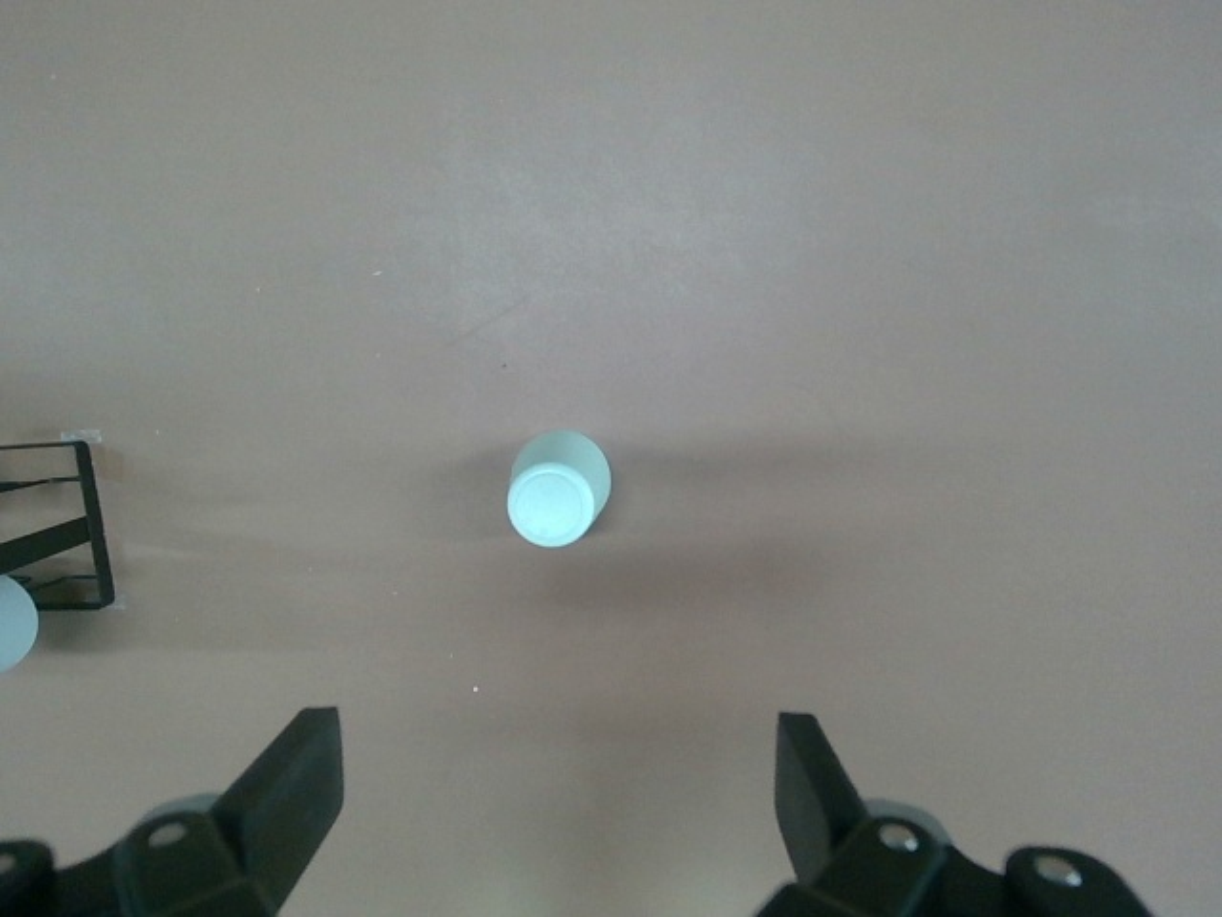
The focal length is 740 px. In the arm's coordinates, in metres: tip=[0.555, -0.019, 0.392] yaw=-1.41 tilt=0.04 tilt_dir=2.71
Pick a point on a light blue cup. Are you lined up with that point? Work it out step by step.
Light blue cup: at (562, 472)
Going straight down, the gripper lands at: (607, 465)
Gap right in the picture ~ -0.026 m
Gap up in the picture ~ 0.008 m
Picture right, in the arm's axes = (cos(yaw), sin(yaw)) = (cos(-1.41), sin(-1.41)) = (0.160, -0.987)
Picture up, in the arm's axes = (-sin(yaw), cos(yaw)) = (0.987, 0.160)
Move = gap right * picture right + gap up * picture up = -0.026 * (0.160, -0.987) + 0.008 * (0.987, 0.160) = (0.004, 0.027) m
Goal = tip + move = (0.555, -0.019) + (0.004, 0.027) = (0.559, 0.008) m
Length of the move = sqrt(0.004**2 + 0.027**2) = 0.027 m
Lined up (within 0.02 m)? 0.027 >= 0.02, so no
